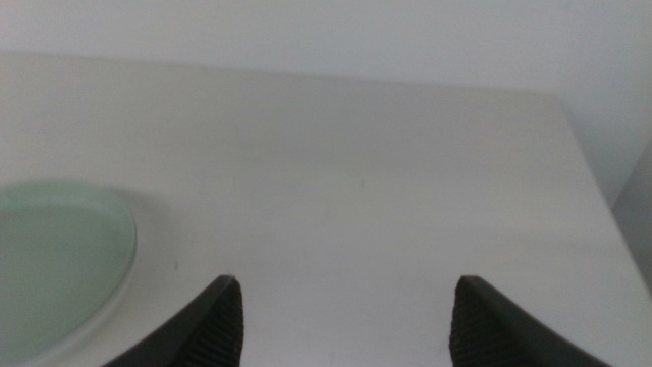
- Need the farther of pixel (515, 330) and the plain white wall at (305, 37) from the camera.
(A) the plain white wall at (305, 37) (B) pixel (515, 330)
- A
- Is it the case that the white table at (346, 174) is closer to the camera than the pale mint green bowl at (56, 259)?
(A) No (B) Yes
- A
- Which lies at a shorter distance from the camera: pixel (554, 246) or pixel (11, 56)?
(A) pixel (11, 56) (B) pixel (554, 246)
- B
